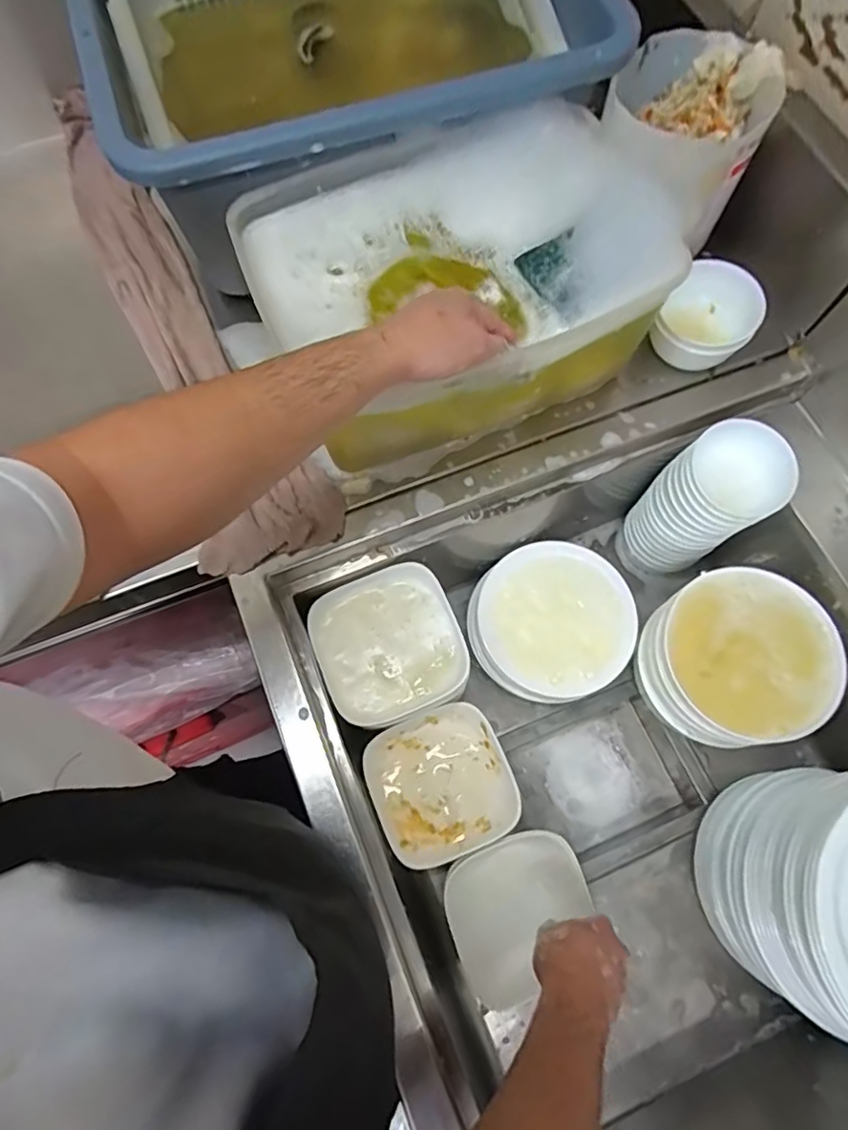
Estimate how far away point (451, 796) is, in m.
0.636
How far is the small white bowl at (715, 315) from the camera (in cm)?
63.6
